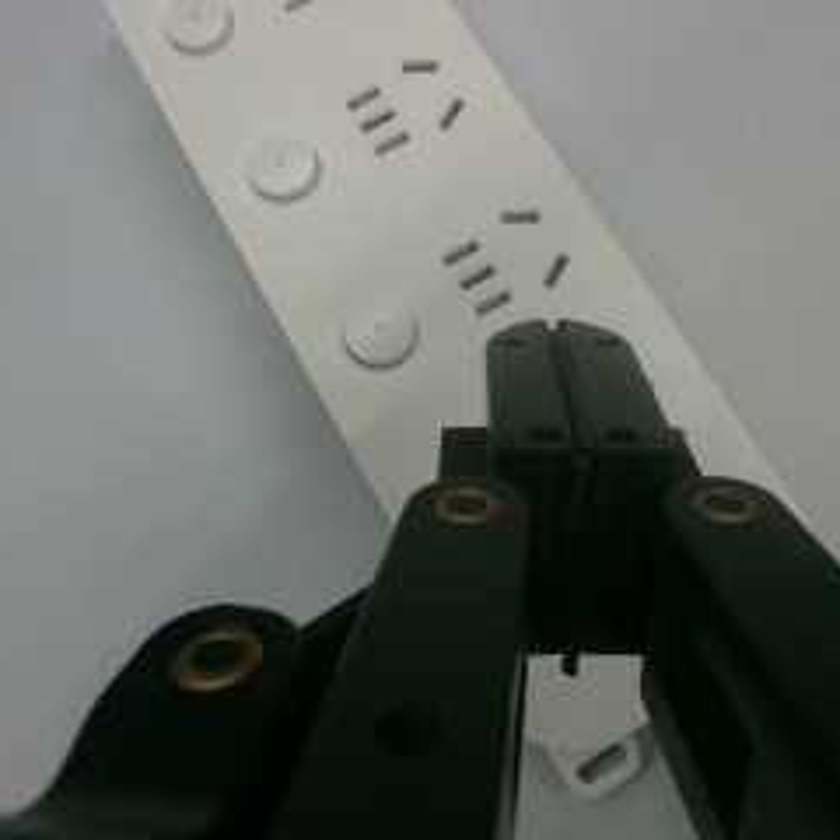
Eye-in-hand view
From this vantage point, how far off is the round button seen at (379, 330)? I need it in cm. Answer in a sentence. Relative to the camera, the round button seen at (379, 330) sits at a depth of 15.0cm.
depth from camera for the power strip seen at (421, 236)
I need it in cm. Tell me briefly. The depth of the power strip seen at (421, 236) is 15.7cm.
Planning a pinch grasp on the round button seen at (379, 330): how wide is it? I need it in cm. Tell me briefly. The round button seen at (379, 330) has a width of 1.4cm.
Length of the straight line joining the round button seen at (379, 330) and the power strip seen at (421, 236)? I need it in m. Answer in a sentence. A string stretched from the round button seen at (379, 330) to the power strip seen at (421, 236) would measure 0.023m.
